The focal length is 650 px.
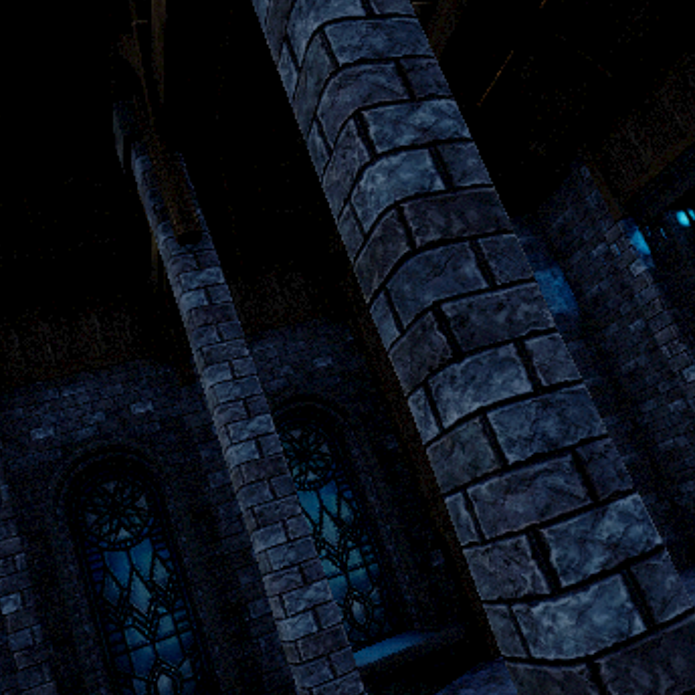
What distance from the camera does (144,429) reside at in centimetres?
939

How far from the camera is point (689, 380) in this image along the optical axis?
10733 millimetres

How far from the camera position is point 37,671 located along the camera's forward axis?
25.1ft

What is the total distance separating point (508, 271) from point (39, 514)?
26.9 ft

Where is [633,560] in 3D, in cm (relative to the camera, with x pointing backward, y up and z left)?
(-207, -69, -91)

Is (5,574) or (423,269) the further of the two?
(5,574)

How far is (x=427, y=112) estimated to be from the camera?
2607mm

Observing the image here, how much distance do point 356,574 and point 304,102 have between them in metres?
8.34

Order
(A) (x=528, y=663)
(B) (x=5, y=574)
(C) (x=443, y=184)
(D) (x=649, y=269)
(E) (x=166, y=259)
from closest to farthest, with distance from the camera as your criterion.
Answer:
1. (A) (x=528, y=663)
2. (C) (x=443, y=184)
3. (E) (x=166, y=259)
4. (B) (x=5, y=574)
5. (D) (x=649, y=269)

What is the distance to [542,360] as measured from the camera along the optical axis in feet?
7.54

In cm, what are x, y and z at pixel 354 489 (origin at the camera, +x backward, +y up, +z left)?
(-1037, -235, -10)

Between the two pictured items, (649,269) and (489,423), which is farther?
(649,269)

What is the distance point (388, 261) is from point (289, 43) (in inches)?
44.3

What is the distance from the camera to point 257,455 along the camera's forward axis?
5.94m

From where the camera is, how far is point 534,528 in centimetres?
204

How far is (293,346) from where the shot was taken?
10662mm

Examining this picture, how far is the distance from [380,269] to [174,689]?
8180 mm

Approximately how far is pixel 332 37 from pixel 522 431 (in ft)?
5.49

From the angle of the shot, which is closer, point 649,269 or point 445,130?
point 445,130

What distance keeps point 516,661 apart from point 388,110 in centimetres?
206

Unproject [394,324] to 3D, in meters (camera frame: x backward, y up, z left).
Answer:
(-2.52, 0.08, -0.18)

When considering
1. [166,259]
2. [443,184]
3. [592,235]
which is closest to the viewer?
[443,184]

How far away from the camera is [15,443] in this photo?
8.78 metres
